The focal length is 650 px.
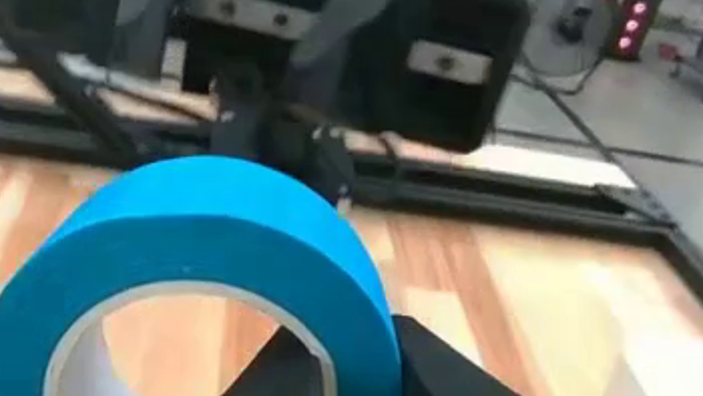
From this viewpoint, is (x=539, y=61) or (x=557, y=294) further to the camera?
(x=539, y=61)

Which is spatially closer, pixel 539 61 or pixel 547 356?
pixel 547 356

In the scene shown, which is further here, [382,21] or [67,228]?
[382,21]

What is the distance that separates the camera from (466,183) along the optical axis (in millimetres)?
631

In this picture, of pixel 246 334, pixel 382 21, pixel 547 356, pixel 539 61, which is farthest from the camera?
pixel 539 61

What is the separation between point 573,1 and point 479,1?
4175 mm

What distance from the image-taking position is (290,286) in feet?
0.279

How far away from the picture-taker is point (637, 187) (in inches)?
27.50

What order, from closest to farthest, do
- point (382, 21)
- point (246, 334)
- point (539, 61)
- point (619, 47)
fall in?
point (382, 21) → point (246, 334) → point (539, 61) → point (619, 47)

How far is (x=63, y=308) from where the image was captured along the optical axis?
8.4 cm

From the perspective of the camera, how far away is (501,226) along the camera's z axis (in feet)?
2.008

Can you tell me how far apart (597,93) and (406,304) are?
3.869 metres

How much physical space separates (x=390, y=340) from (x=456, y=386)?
1.3 centimetres

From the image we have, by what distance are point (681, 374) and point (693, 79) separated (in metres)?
4.841

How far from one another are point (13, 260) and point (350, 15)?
323 mm

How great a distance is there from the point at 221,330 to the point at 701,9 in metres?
5.390

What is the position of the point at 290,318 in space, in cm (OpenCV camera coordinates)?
(-0.8, 1.6, 8.6)

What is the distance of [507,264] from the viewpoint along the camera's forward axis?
558mm

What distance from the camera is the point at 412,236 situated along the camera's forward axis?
560 millimetres

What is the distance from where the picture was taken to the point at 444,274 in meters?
0.524

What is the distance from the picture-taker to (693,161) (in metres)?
3.446

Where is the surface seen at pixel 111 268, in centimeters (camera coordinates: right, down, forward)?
(-3.1, 0.9, 8.3)

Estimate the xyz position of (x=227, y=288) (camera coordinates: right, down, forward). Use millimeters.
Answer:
(-16, 12, 85)
